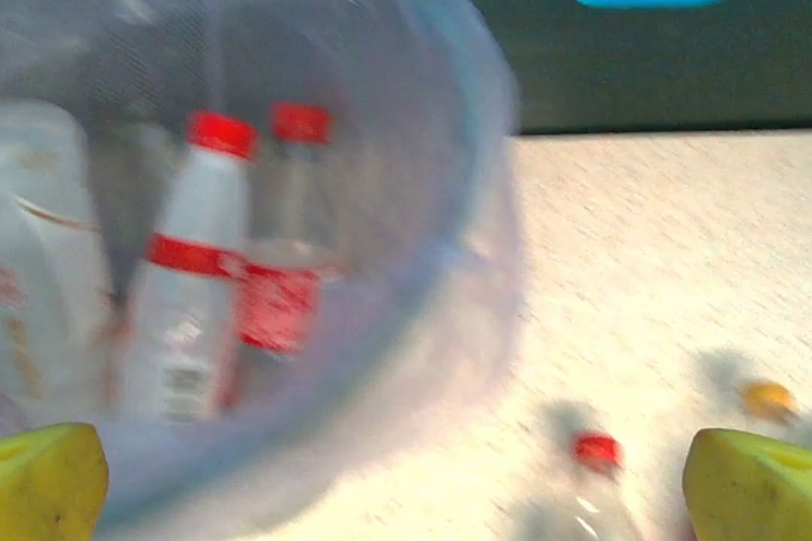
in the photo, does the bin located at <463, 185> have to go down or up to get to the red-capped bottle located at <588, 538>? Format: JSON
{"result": "down"}
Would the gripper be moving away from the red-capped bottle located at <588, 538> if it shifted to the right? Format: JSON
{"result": false}
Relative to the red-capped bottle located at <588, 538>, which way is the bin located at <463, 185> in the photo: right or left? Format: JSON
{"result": "left"}
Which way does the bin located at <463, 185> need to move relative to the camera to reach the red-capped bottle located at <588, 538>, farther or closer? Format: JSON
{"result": "farther"}
